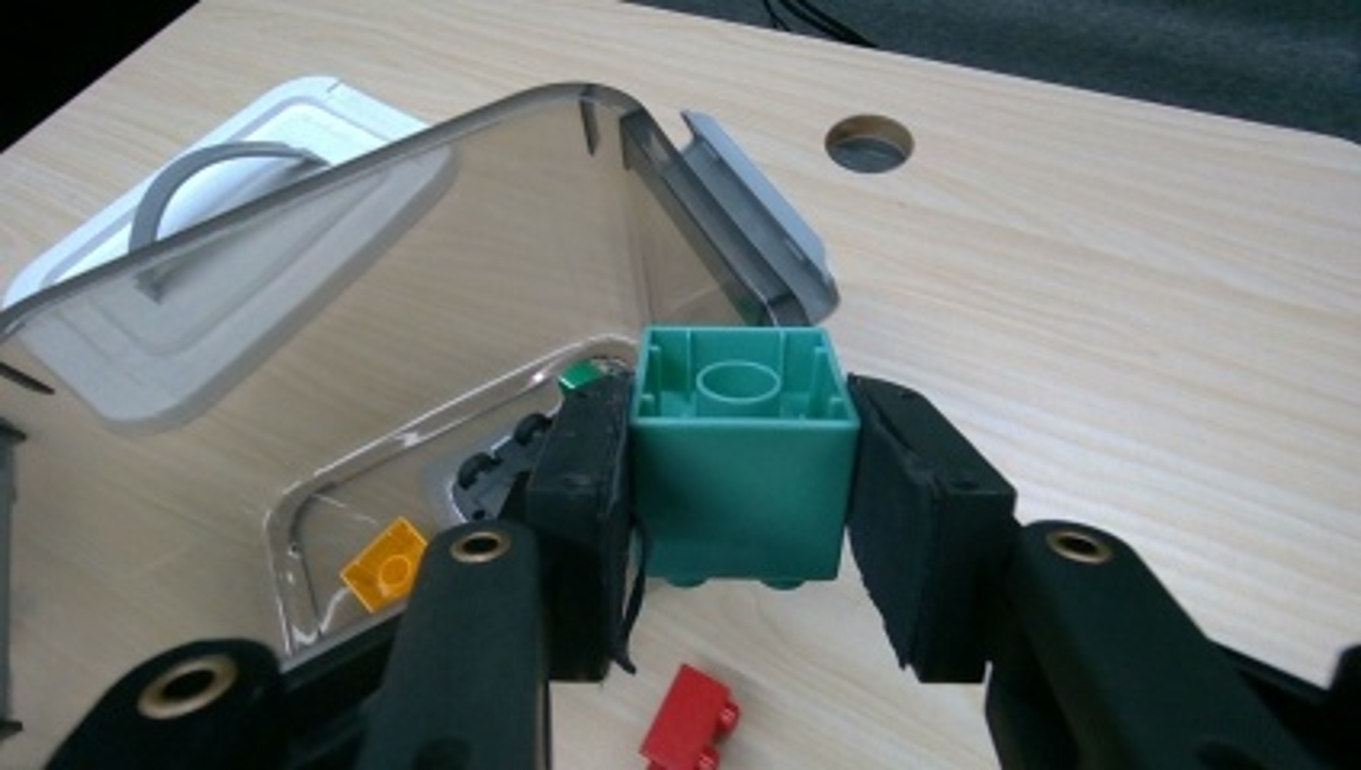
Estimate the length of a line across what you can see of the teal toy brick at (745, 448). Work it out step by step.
True size ≈ 4.0 cm
Endpoints: (742, 578), (748, 328)
Size in pixels = √((748 - 742)² + (578 - 328)²) = 250 px
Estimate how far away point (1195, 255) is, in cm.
34.1
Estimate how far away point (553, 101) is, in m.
0.246
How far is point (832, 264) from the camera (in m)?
0.359
